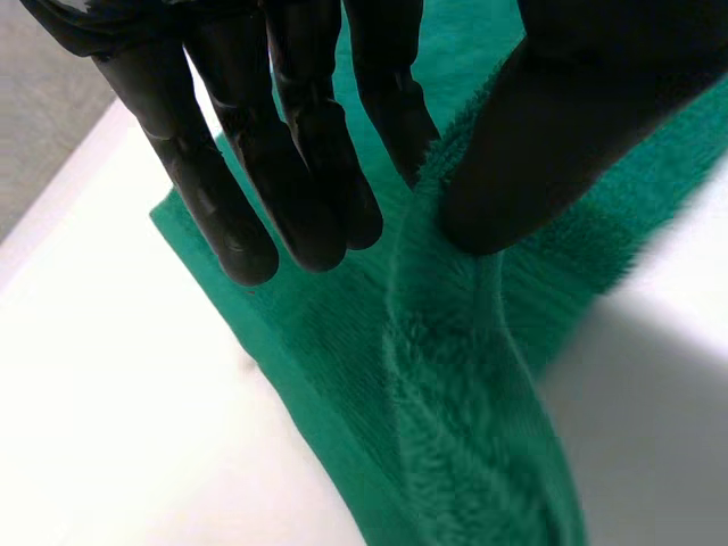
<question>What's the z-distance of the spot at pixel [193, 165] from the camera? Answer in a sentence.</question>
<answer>Seen from the camera, the spot at pixel [193, 165] lies at a depth of 126 mm.</answer>
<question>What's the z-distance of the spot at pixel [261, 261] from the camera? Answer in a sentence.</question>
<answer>Seen from the camera, the spot at pixel [261, 261] lies at a depth of 127 mm.</answer>
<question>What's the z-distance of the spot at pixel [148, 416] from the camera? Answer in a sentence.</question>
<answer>Seen from the camera, the spot at pixel [148, 416] lies at a depth of 265 mm.</answer>
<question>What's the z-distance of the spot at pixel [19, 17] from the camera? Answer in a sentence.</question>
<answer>Seen from the camera, the spot at pixel [19, 17] lies at a depth of 530 mm.</answer>
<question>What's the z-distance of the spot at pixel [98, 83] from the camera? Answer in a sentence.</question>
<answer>Seen from the camera, the spot at pixel [98, 83] lies at a depth of 600 mm.</answer>
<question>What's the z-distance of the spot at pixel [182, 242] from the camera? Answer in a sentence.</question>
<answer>Seen from the camera, the spot at pixel [182, 242] lies at a depth of 315 mm.</answer>
